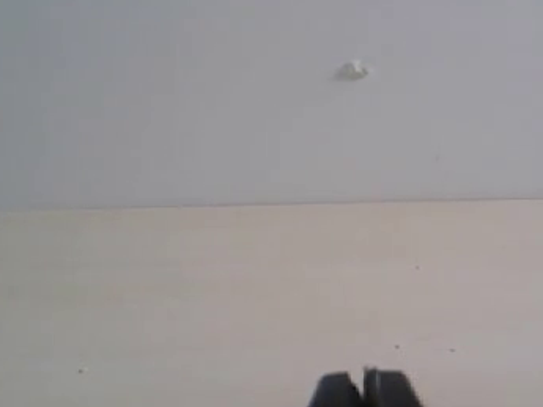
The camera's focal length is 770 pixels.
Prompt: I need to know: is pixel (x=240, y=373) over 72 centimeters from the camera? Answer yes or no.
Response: No

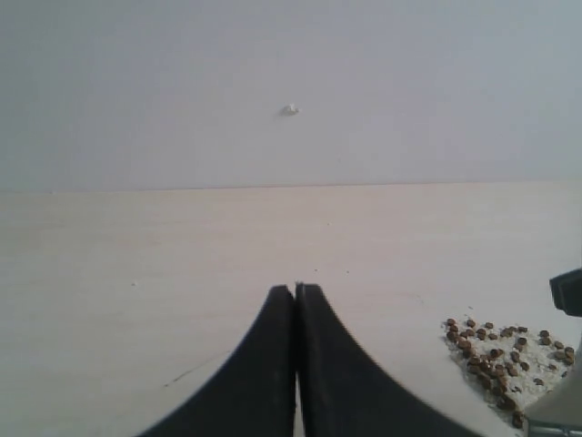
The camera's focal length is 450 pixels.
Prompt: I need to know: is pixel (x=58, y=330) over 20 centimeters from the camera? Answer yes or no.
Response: Yes

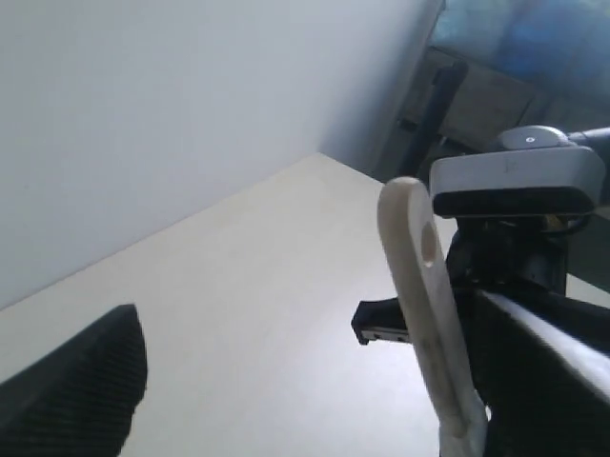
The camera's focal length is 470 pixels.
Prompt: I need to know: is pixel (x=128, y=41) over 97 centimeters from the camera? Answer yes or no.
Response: No

